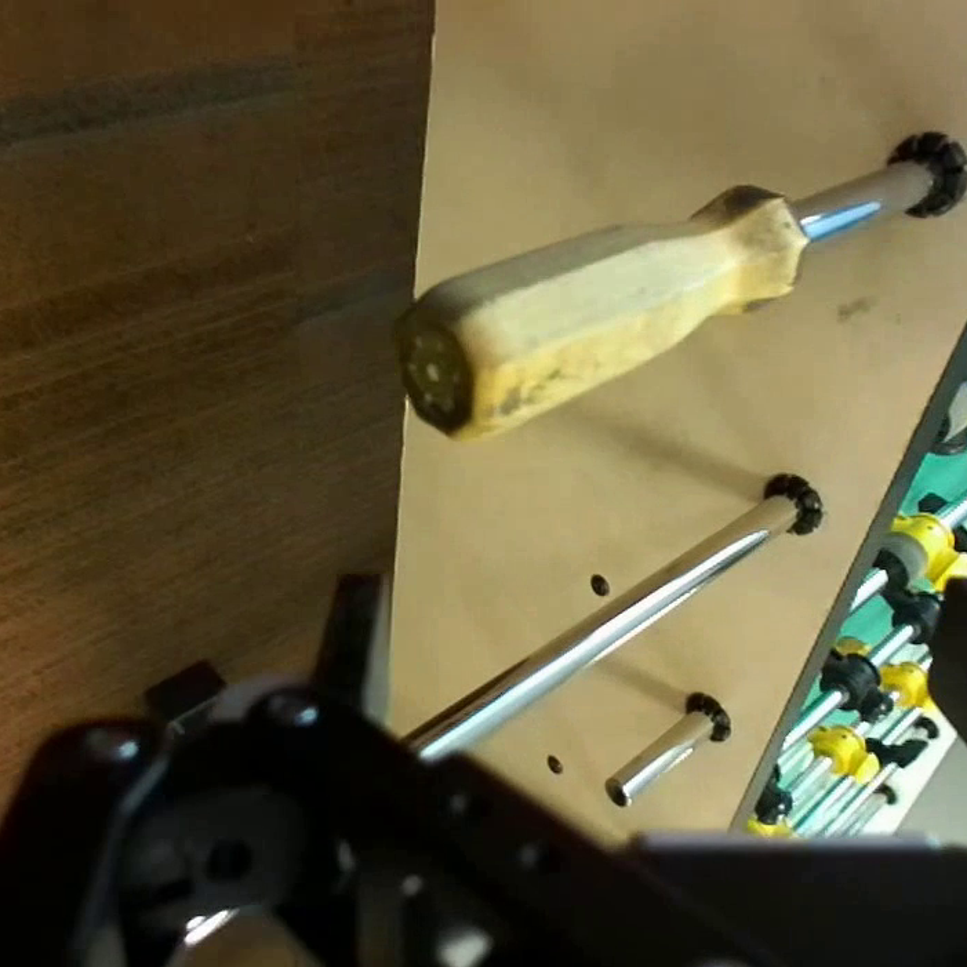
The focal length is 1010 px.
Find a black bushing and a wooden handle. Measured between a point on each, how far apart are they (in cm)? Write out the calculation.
Black bushing: pixel (930, 149), depth ~ 34.6 cm
Wooden handle: pixel (555, 319), depth ~ 22.2 cm
Offset across the image ~ 16.0 cm
Depth offset = 34.6 - 22.2 = 12.4 cm
Distance = sqrt(offset across the image**2 + depth offset**2) = sqrt(16.0**2 + 12.4**2) = 20.2 cm
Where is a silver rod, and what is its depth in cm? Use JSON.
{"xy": [476, 715], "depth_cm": 35.4}
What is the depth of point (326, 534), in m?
1.617
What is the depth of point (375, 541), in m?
1.709
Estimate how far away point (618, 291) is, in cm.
23.6
